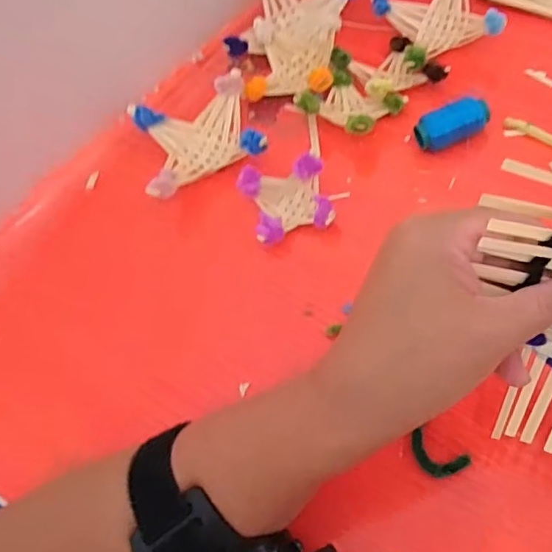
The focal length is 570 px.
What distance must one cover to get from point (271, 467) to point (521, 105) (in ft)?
1.084

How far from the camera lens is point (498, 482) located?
27.6 centimetres

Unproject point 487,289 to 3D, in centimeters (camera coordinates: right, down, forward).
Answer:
(9.3, 0.6, 23.2)

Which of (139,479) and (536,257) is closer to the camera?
(536,257)

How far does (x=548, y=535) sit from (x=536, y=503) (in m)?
0.016

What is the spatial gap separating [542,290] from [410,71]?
0.266m

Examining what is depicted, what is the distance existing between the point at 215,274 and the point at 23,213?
149mm

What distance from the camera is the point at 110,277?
0.500 meters

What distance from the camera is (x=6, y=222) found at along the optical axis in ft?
1.448

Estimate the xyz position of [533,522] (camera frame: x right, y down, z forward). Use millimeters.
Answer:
(130, 127, 263)

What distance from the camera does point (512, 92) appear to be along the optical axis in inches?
16.23

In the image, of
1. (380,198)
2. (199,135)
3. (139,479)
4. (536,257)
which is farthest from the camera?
(199,135)

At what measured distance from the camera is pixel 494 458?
283 mm

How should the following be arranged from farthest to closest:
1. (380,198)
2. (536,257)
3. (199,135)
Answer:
(199,135)
(380,198)
(536,257)

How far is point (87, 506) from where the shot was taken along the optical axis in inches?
10.18

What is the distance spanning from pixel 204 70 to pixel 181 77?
0.82 inches

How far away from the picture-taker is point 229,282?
0.537 metres

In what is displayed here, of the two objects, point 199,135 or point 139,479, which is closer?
point 139,479

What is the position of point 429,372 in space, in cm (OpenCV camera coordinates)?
(6.1, 3.8, 21.3)

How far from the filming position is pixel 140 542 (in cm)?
24.4

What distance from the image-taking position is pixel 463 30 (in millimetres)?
449

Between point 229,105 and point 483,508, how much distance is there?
329mm
